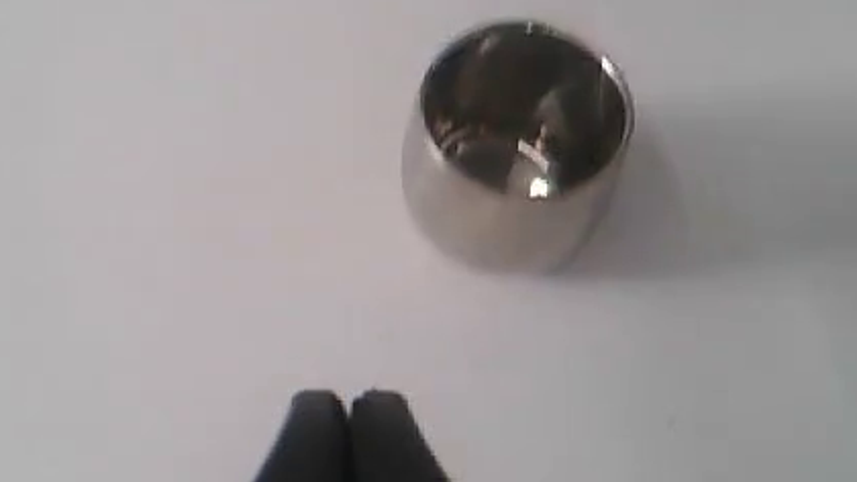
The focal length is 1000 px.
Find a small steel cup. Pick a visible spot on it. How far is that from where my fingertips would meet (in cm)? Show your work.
Where the fingertips would meet: pixel (347, 466), depth ≈ 12.0 cm
Small steel cup: pixel (525, 115), depth ≈ 37.2 cm
Forward = object depth − fingertip depth = 37.2 − 12.0 = 25.2 cm
Right of the fingertips ≈ 7.0 cm
Down from the fingertips ≈ -6.3 cm
Straight-line distance = √(forward² + right² + down²) = √(25.2² + 7.0² + (-6.3)²) = 26.9 cm
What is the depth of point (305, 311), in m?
0.377
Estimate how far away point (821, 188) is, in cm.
38.2
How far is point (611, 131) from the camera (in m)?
0.335
